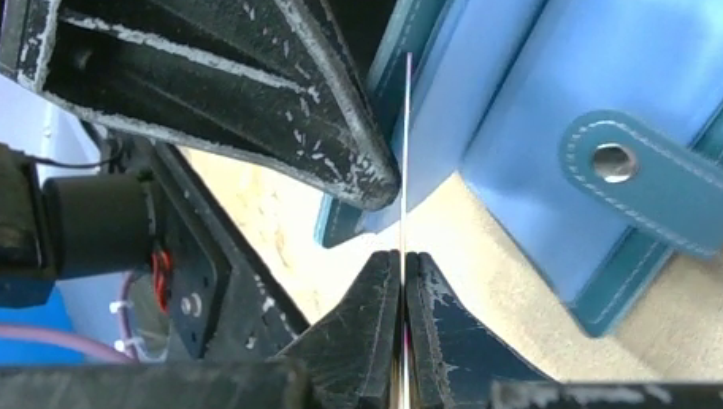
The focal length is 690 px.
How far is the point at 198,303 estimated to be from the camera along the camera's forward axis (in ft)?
1.32

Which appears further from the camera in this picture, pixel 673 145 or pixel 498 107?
pixel 498 107

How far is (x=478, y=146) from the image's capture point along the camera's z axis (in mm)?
189

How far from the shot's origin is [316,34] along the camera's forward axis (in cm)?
13.1

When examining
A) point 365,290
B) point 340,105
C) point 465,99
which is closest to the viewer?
point 365,290

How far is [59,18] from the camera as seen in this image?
0.13m

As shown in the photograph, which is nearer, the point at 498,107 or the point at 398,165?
the point at 398,165

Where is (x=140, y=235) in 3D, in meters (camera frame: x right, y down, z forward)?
(-0.134, 0.018, 0.435)

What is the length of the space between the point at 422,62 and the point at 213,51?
0.04 metres

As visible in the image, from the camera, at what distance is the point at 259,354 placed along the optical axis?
14.42 inches

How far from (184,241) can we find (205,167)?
4.5cm

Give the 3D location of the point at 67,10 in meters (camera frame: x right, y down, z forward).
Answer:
(-0.055, -0.037, 0.130)

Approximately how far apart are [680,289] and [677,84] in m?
0.06

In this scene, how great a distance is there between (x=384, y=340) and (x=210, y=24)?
0.08 m

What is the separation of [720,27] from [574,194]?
5.2 centimetres

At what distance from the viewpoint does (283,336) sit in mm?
347

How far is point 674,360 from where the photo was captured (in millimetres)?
178

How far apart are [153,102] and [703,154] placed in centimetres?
12.5

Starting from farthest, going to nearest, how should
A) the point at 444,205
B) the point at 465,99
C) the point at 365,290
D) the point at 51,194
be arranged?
the point at 51,194
the point at 444,205
the point at 465,99
the point at 365,290

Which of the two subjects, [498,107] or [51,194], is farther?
[51,194]

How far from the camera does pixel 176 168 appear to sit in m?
0.44

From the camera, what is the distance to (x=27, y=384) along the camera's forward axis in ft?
0.12

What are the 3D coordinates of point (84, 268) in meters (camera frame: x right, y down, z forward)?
(-0.162, 0.037, 0.422)
